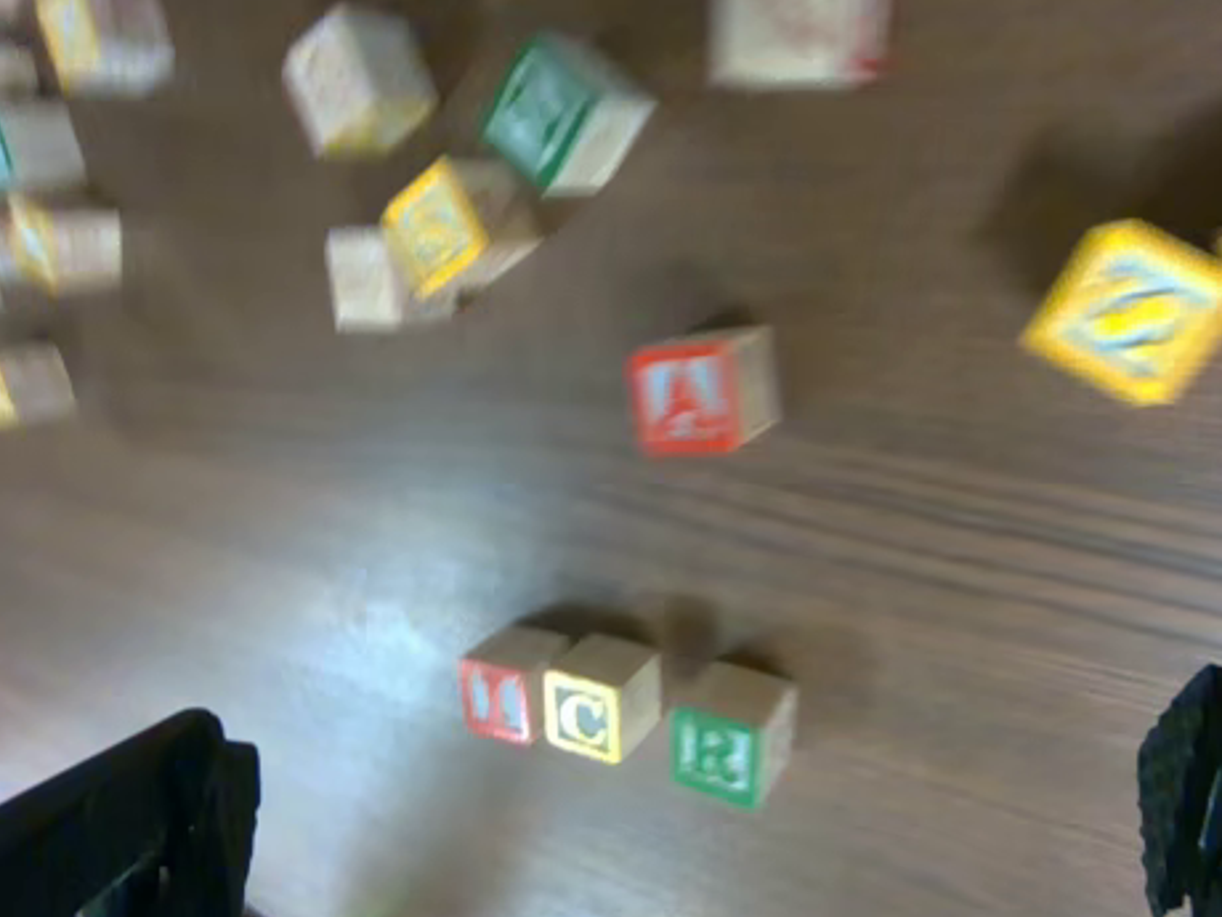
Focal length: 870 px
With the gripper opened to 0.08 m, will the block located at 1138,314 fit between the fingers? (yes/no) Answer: yes
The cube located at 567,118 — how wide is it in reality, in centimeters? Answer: roughly 4.0 cm
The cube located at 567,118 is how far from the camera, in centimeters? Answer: The cube located at 567,118 sits about 23.7 cm away.
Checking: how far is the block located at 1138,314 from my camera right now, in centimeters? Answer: Roughly 18.4 cm from the viewpoint.
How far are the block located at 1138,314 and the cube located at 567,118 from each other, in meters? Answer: Close to 0.152 m.
